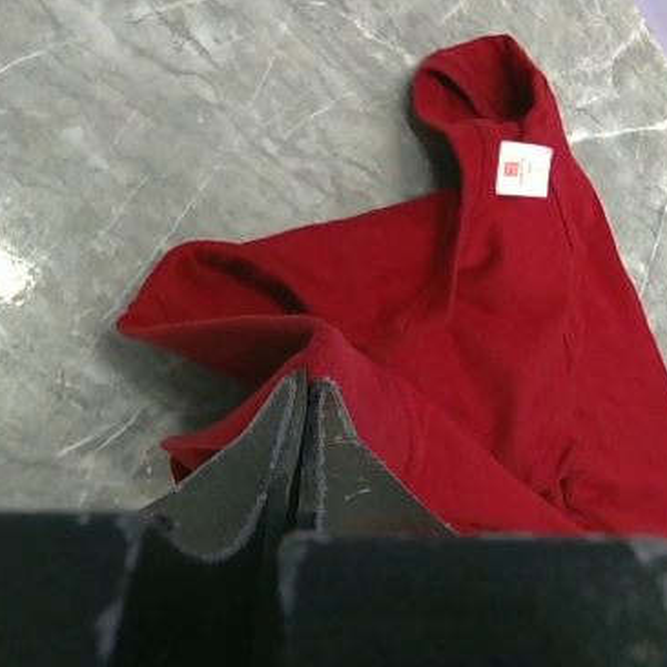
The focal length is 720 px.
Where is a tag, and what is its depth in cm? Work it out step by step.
Position in the image: (522, 166)
Endpoints: (520, 196), (526, 142)
Apparent size = √((526 − 520)² + (196 − 142)²) = 54 px
Physical size ≈ 2.7 cm
Depth = focal length × physical size ÷ apparent size = 720 × 2.7 ÷ 54 = 36.0 cm
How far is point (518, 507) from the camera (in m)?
0.376
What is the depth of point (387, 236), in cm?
35.7
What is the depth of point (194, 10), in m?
0.327
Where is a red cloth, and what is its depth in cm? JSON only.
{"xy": [474, 321], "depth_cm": 37.8}
